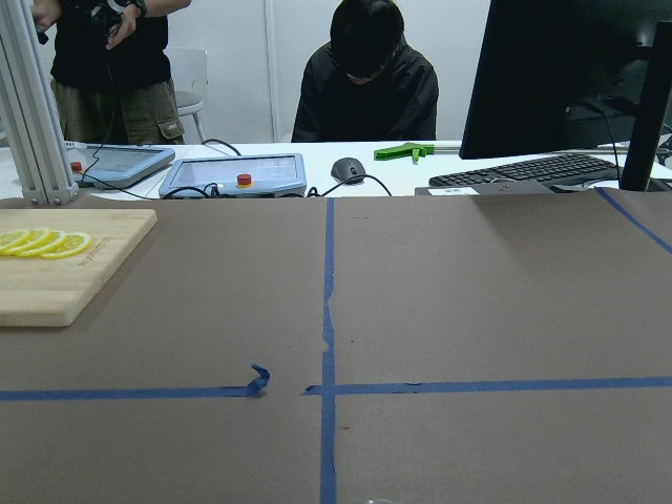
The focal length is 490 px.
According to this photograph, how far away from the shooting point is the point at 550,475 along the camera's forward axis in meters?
0.30

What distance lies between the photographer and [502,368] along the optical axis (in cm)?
39.3

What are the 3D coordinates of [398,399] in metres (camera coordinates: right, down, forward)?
(0.046, 0.112, 0.363)

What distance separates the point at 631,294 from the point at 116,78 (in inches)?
64.03

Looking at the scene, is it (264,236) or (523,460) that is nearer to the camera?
(523,460)

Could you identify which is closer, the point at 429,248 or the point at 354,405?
the point at 354,405

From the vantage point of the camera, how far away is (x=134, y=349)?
41.8 centimetres

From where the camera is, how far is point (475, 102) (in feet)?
2.35

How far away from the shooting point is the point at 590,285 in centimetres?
50.3

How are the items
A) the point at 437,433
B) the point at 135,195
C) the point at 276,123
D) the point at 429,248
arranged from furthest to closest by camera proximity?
1. the point at 276,123
2. the point at 135,195
3. the point at 429,248
4. the point at 437,433

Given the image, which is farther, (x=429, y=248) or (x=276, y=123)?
(x=276, y=123)

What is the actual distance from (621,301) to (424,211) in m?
0.28

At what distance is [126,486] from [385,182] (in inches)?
34.28

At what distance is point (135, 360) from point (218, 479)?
14.6cm

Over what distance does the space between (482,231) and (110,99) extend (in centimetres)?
146.2

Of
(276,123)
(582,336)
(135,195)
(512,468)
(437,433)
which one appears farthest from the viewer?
(276,123)

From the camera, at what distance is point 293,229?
0.63 m

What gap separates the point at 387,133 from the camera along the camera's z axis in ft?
4.55

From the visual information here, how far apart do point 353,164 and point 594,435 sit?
0.84m

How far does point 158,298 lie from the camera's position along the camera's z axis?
48.6 cm

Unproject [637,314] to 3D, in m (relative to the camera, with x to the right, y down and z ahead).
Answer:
(0.283, 0.060, 0.455)

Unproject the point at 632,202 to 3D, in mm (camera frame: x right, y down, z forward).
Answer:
(423, -69, 694)

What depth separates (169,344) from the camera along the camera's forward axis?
1.383 ft
